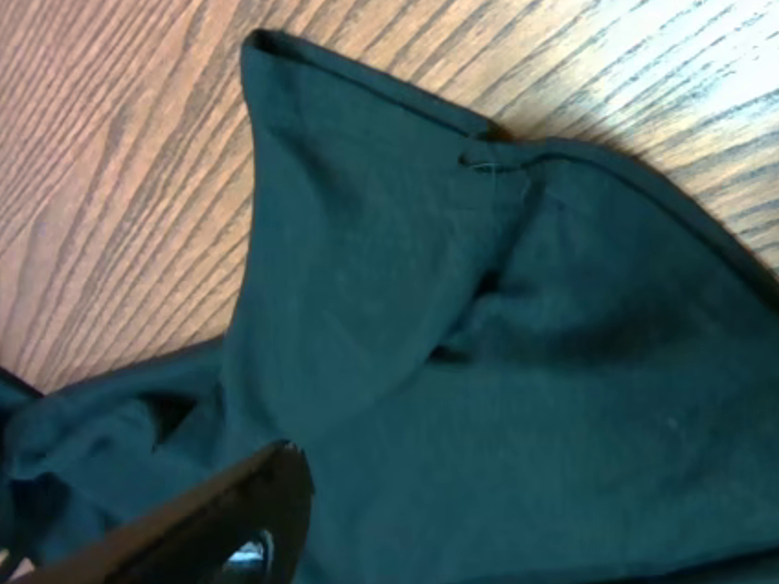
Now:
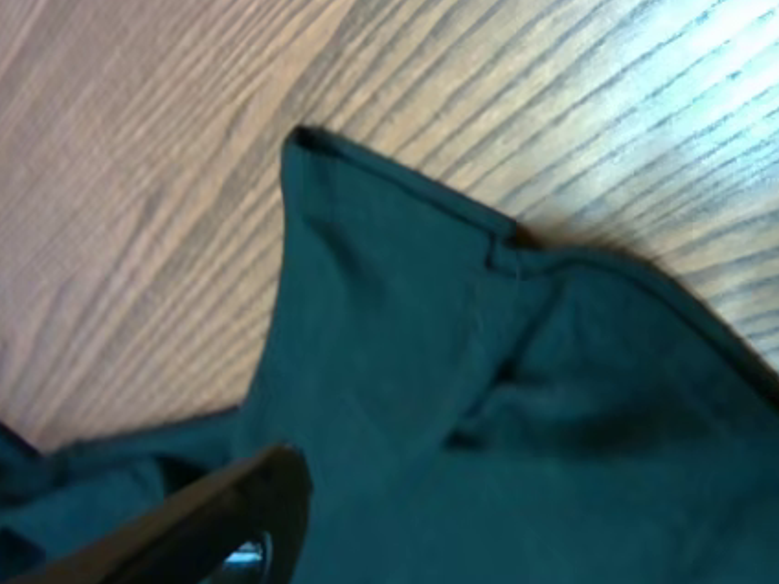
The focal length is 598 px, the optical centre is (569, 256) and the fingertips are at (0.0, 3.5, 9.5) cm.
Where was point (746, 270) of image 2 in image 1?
[739, 160]
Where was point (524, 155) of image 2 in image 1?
[499, 47]
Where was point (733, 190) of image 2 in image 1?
[724, 71]
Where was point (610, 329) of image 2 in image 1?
[597, 232]
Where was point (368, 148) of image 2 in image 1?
[333, 50]
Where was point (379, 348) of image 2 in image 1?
[359, 266]
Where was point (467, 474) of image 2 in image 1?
[455, 389]
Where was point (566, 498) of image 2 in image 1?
[557, 408]
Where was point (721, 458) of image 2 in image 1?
[715, 361]
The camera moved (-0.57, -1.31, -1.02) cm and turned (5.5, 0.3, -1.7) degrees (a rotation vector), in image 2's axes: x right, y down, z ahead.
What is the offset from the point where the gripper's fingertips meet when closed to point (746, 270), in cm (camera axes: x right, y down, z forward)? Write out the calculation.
Same point in image 1: (739, 160)
Lens distortion: small
With the camera's turn undone = (739, 160) rotated by (-5.5, -0.3, 1.7) degrees = (736, 223)
Shift in y = 223 - 270 = -47 px
Pixels from centre = 223 - 256 = -33 px
Depth = (focal length * move down - pixels from centre * move ahead) / shift = (598 * (-1.31) - (-33) * (-1.02)) / (-47) = (-783.38 - 33.66) / (-47) = -817.04 / (-47) = 17.4 cm
Right of the camera = (x - centre x) * depth / focal length = (746 - 569) * 17.4 / 598 = 5.2 cm
Down from the camera = (y - centre y) * depth / focal length = (270 - 256) * 17.4 / 598 = 0.4 cm
From the fingertips = (right, down, depth) - fingertips = (5.2, 0.4, 17.4) - (0.0, 3.5, 9.5) = (5.2, -3.1, 7.9) cm
Would the fingertips close on that exact spot? no
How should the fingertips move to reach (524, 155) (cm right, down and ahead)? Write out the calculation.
Same point in image 1: (499, 47)
Lens distortion: small
With the camera's turn undone = (499, 47) rotated by (-5.5, -0.3, 1.7) degrees = (503, 107)
Shift in y = 107 - 155 = -48 px
Pixels from centre = 107 - 256 = -149 px
Depth = (focal length * move down - pixels from centre * move ahead) / shift = (598 * (-1.31) - (-149) * (-1.02)) / (-48) = (-783.38 - 151.98) / (-48) = -935.36 / (-48) = 19.5 cm
Right of the camera = (x - centre x) * depth / focal length = (524 - 569) * 19.5 / 598 = -1.5 cm
Down from the camera = (y - centre y) * depth / focal length = (155 - 256) * 19.5 / 598 = -3.3 cm
From the fingertips = (right, down, depth) - fingertips = (-1.5, -3.3, 19.5) - (0.0, 3.5, 9.5) = (-1.5, -6.8, 10.0) cm
Would the fingertips close on that exact spot? no
